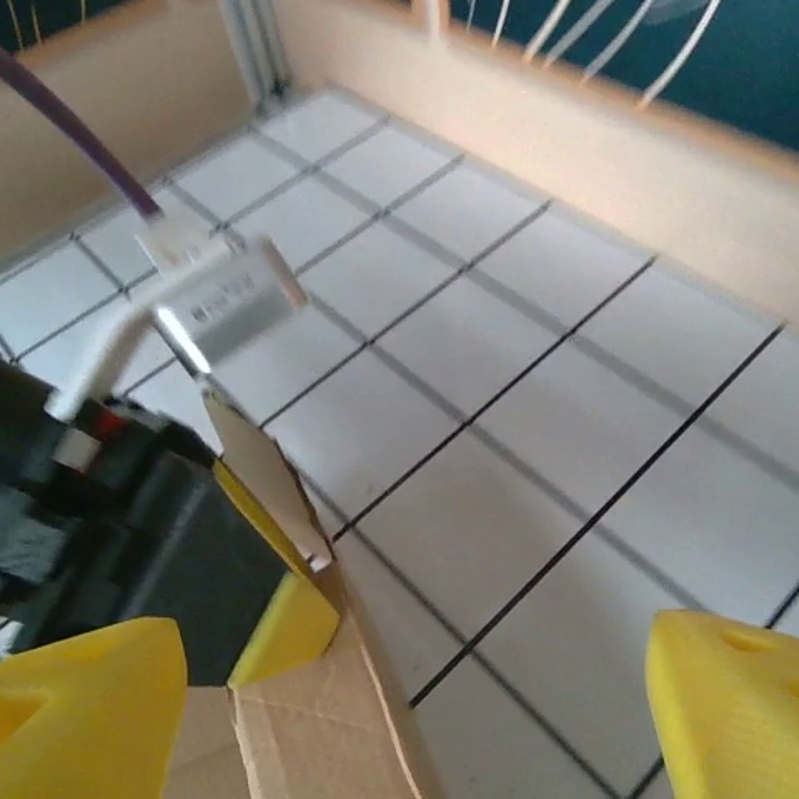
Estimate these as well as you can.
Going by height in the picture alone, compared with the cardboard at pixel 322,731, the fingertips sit higher.
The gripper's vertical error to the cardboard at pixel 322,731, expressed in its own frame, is 10.1 cm down.
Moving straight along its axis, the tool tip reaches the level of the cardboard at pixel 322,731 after 6.3 cm.
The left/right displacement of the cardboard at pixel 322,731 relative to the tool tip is 2.5 cm to the left.
